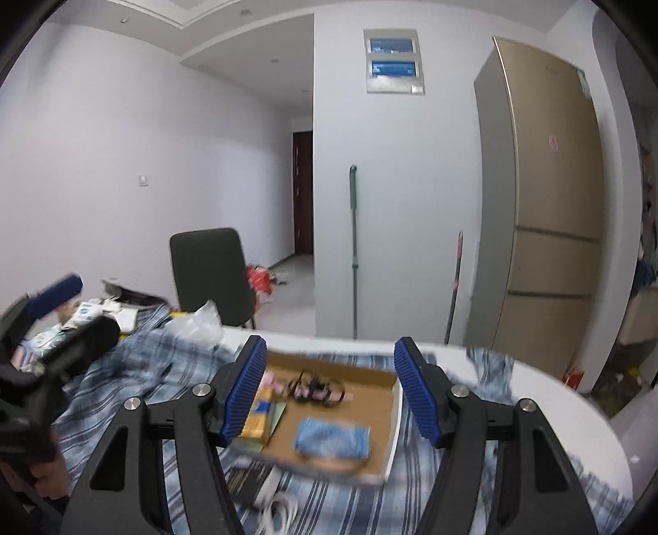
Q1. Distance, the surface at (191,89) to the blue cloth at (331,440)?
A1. 2.66 m

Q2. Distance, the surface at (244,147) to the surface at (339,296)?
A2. 2.28 m

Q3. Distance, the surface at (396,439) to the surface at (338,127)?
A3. 1.44 m

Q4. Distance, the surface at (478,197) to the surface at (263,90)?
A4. 2.86 m

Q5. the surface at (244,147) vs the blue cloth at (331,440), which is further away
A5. The surface at (244,147)

